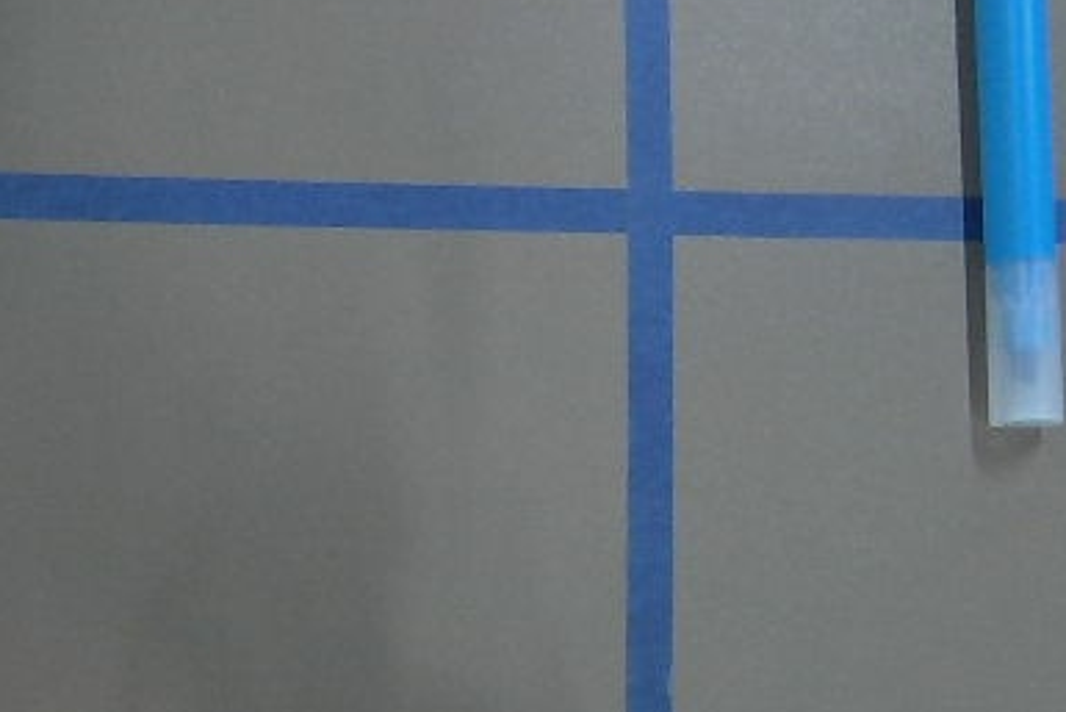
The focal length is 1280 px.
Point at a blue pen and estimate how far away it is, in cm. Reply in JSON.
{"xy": [1023, 336], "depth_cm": 27.6}
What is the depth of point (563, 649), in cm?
27.5
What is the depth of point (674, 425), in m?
0.280
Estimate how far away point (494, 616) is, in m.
0.274
